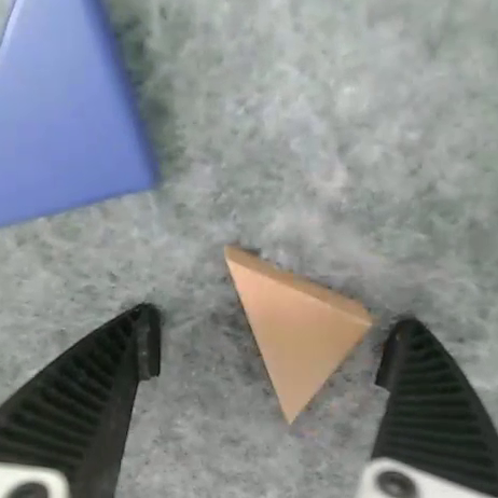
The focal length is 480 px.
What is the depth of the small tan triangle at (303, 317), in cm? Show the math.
Real size ≈ 2.3 cm
Edge pixels: (254, 336), (352, 299)
Apparent size = √((352 − 254)² + (336 − 299)²) = 105 px
Depth = focal length × real size / apparent size = 480 × 2.3 / 105 = 10.5 cm
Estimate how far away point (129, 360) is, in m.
0.104
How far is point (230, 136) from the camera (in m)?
0.097
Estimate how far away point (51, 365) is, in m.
0.094
